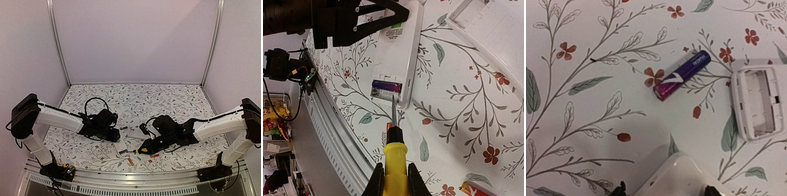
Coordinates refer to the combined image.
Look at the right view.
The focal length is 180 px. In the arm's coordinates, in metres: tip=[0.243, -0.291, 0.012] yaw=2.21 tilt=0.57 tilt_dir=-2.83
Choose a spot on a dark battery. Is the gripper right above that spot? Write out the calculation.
Dark battery: pixel (681, 75)
Spot straight below the gripper: (664, 194)
Offset right in the picture ≈ 0.011 m
Offset up in the picture ≈ 0.070 m
Picture right, in the arm's axes = (cos(yaw), sin(yaw)) = (cos(2.21), sin(2.21)) = (-0.597, 0.803)
Picture up, in the arm's axes = (-sin(yaw), cos(yaw)) = (-0.803, -0.597)
Move = offset right × picture right + offset up × picture up = 0.011 × (-0.597, 0.803) + 0.070 × (-0.803, -0.597) = (-0.063, -0.033) m
New position = tip + move = (0.243, -0.291) + (-0.063, -0.033) = (0.180, -0.324) m
Length of the move = √((-0.063)² + (-0.033)²) = 0.071 m
Lined up (within 0.02 m)? 0.071 ≥ 0.02, so no
